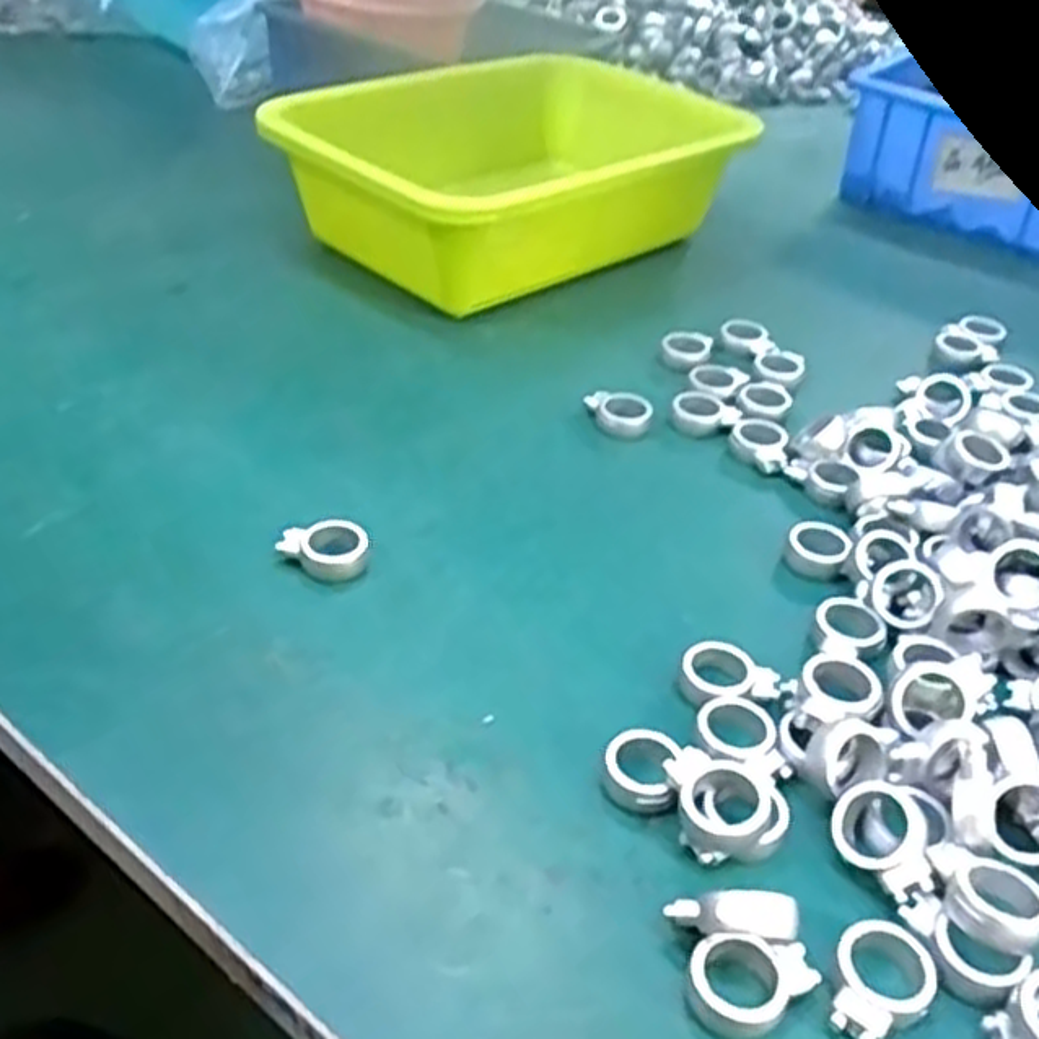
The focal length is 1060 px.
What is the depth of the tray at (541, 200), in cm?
64.4
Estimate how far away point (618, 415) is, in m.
0.502
